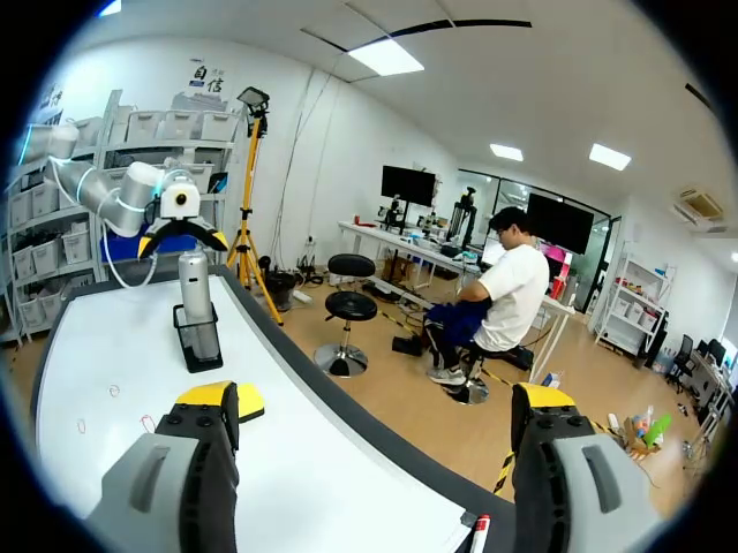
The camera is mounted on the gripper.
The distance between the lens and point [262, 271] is 2.14 m.
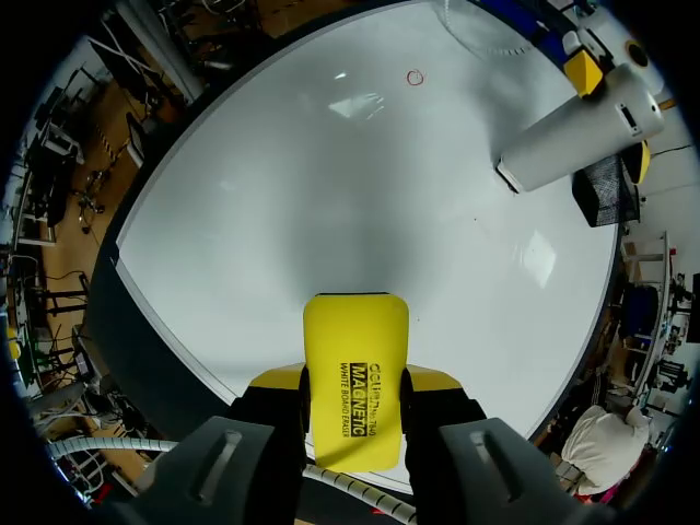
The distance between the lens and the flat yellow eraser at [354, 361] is 0.09 m.
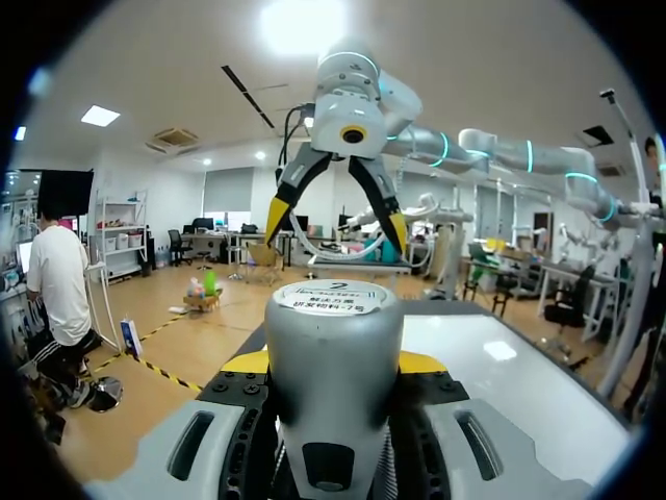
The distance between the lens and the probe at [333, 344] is 0.06 m.
